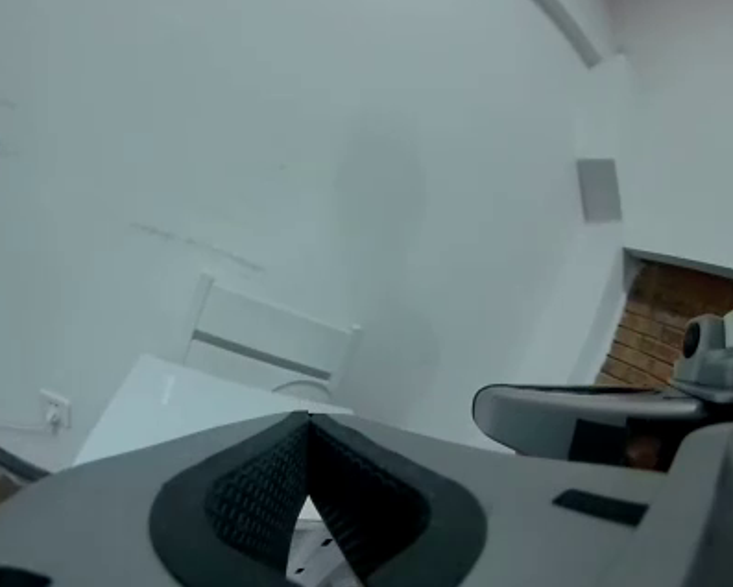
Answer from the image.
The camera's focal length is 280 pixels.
Ranking point column 322, row 227 and point column 523, row 442 by depth, the farther comes out as point column 322, row 227.
In camera coordinates, point column 69, row 235 has a depth of 0.313 metres.
Point column 119, row 362 lies at roughly 0.404 metres from the camera.
From where the picture was taken, point column 152, row 351 is about 0.434 metres away.
Of point column 540, row 176 and point column 102, row 438, the one sitting further away is point column 540, row 176.
Going straight from point column 322, row 227 to point column 102, row 438 covers 0.485 metres.
